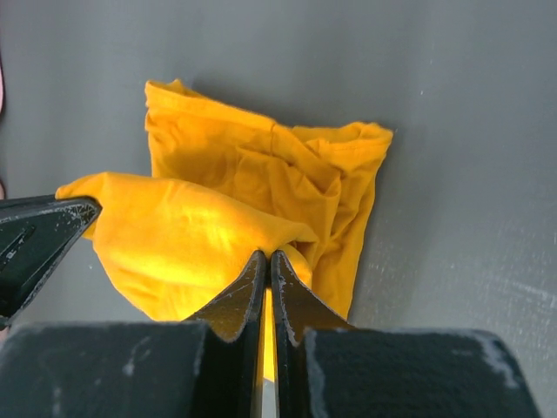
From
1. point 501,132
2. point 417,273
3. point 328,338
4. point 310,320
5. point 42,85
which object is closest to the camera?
point 328,338

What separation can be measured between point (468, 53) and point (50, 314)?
0.543 metres

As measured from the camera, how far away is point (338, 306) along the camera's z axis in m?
0.255

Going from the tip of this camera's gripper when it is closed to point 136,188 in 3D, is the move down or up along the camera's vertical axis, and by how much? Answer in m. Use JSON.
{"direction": "up", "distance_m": 0.033}

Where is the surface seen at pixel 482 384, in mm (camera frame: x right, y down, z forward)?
(18, 16, 30)

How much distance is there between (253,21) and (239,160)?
0.112 m

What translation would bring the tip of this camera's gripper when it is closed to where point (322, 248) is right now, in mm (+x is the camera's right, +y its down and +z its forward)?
(35, 6, 94)

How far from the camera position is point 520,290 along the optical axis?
21.0 cm

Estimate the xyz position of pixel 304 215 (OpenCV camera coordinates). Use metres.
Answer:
(0.018, 0.003, 0.241)

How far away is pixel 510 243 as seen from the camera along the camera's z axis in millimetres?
209

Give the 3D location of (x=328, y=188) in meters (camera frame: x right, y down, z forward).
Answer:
(0.034, -0.016, 0.231)

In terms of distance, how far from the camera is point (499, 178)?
208mm

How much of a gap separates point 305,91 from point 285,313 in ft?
0.688

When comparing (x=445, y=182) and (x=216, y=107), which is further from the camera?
(x=216, y=107)

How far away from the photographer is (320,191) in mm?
233

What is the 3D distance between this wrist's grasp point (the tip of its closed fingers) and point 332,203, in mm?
91

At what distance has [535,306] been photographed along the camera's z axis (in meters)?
0.207

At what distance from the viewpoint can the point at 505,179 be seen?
207 mm

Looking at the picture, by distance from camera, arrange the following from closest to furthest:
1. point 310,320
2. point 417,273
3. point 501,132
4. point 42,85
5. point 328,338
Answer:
point 328,338
point 310,320
point 501,132
point 417,273
point 42,85

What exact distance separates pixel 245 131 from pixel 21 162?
368 millimetres

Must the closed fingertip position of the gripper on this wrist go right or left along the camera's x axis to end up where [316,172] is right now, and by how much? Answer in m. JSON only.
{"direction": "right", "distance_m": 0.029}

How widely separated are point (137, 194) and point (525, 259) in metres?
0.234

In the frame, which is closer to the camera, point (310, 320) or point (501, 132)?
point (310, 320)

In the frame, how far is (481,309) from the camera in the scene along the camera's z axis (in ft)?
0.723

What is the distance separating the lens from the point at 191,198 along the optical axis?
17.5cm

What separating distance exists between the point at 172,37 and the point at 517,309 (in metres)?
0.342

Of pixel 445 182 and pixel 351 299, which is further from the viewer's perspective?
pixel 351 299
